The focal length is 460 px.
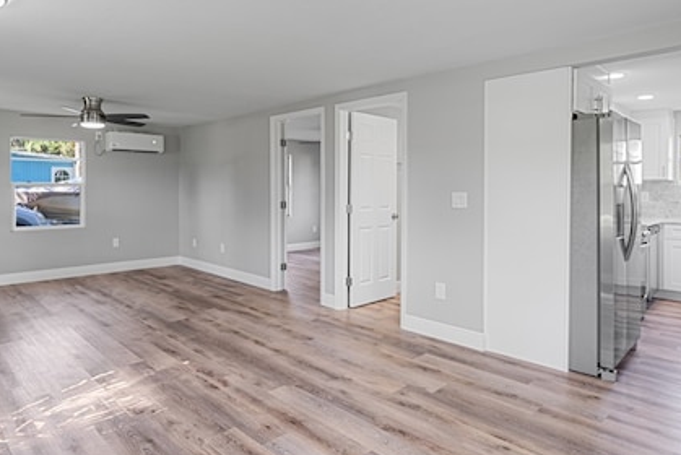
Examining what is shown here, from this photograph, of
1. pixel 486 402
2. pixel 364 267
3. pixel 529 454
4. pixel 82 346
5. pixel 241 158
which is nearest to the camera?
pixel 529 454

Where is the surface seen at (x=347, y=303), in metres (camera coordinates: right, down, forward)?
(0.06, 0.82, 5.12)

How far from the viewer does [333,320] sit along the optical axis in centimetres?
467

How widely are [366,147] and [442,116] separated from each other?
1.35m

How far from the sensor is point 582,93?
3455 mm

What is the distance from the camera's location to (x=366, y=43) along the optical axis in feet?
10.2

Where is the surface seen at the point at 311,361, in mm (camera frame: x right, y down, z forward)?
(-233, 1014, 3565)

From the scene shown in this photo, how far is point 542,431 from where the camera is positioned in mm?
2615

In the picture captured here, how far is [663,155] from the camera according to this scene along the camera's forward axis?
19.2 ft

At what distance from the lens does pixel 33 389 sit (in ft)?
9.83

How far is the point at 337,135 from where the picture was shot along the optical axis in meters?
4.92

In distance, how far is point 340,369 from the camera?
342 cm

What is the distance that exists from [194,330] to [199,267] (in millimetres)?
3266

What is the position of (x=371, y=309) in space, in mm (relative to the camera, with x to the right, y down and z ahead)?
(325, 888, 5121)

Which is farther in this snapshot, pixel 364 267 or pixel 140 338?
pixel 364 267

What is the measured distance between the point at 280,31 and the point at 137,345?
2.78m

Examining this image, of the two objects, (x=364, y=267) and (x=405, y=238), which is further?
(x=364, y=267)

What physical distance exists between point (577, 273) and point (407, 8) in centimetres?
221

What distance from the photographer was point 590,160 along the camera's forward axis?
10.7ft

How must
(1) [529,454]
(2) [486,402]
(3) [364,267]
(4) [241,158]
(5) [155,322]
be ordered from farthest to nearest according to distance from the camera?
(4) [241,158] → (3) [364,267] → (5) [155,322] → (2) [486,402] → (1) [529,454]

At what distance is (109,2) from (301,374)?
2634mm

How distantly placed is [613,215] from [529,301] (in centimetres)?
87
